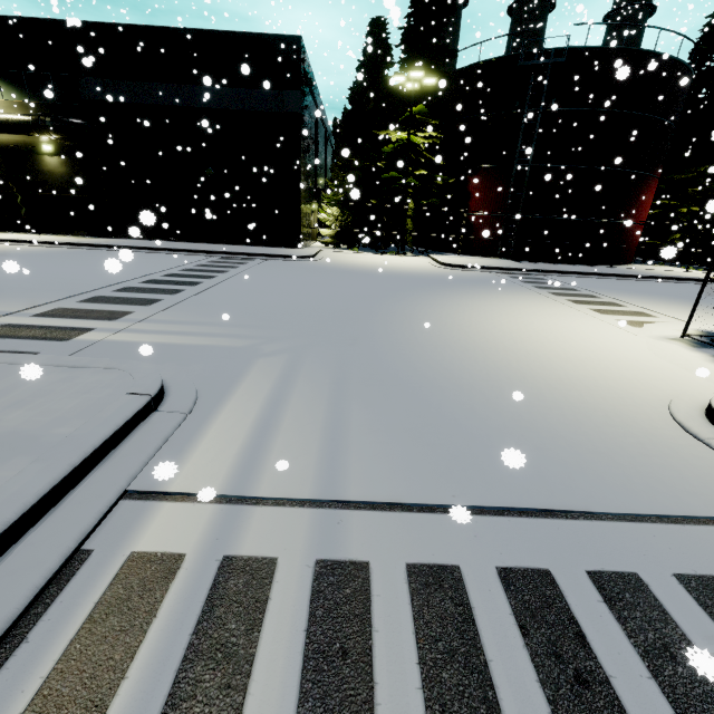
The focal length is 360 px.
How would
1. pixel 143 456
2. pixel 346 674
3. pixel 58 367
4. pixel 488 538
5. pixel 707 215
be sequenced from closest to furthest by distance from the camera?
pixel 346 674
pixel 488 538
pixel 143 456
pixel 58 367
pixel 707 215

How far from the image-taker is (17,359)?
5.04 m

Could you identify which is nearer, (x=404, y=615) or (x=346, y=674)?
(x=346, y=674)

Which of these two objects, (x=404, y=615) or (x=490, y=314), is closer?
(x=404, y=615)

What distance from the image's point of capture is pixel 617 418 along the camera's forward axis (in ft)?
16.5

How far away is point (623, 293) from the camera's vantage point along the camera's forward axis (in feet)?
49.9

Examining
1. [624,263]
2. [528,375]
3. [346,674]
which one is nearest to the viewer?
[346,674]

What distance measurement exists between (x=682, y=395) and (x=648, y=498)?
10.7 ft

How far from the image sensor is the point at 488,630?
2.34 metres

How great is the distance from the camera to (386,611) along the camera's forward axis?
2422 mm

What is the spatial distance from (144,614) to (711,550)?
4460mm

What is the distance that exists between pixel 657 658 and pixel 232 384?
16.8 ft

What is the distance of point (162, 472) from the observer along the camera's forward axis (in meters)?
2.56

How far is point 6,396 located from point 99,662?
11.9ft

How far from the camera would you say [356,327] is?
8.45 m

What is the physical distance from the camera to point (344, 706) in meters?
1.94

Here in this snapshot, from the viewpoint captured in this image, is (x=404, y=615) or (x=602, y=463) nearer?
(x=404, y=615)

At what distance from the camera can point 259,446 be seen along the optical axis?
397 cm

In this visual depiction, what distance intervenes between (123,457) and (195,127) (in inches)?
924

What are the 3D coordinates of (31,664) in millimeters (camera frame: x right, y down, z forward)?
(-1859, 1757, 2041)

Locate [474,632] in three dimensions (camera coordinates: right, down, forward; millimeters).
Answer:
(769, 1798, 2334)

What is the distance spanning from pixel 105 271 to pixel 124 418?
40.7ft

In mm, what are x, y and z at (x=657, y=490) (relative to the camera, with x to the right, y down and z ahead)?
(3091, 1370, 3670)
